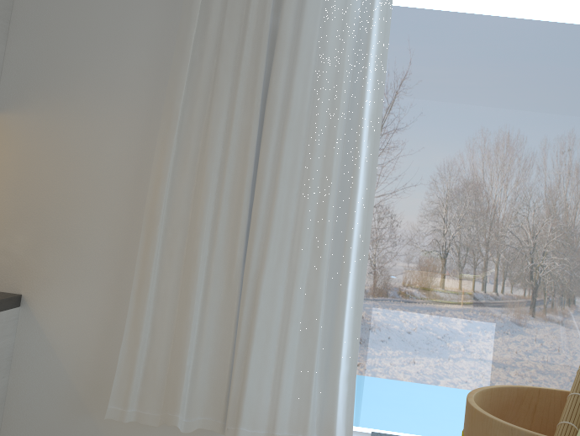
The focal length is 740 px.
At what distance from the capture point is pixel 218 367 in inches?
97.4

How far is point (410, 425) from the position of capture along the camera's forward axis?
2579 mm

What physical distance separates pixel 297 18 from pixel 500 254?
1.06 meters

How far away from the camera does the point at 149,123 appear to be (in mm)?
2582

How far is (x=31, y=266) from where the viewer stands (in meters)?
2.63

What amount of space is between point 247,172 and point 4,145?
0.88 metres

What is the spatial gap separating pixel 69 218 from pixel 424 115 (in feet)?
4.19

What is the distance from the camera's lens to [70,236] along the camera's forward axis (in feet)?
8.58

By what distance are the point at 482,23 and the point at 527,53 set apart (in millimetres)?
189

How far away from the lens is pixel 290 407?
7.93ft

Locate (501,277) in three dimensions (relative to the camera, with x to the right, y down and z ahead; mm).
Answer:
(722, 202, 2540)

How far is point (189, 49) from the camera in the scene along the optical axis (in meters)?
2.49

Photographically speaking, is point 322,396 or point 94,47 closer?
point 322,396

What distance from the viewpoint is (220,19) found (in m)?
2.50

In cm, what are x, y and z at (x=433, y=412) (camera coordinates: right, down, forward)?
(48, 65, 257)

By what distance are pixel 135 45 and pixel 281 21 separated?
534mm

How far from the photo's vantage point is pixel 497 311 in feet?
8.34

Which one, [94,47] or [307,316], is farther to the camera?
[94,47]

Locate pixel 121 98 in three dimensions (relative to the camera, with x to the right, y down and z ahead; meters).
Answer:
(-0.59, -0.42, 2.59)

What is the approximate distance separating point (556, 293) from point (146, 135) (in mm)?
1500
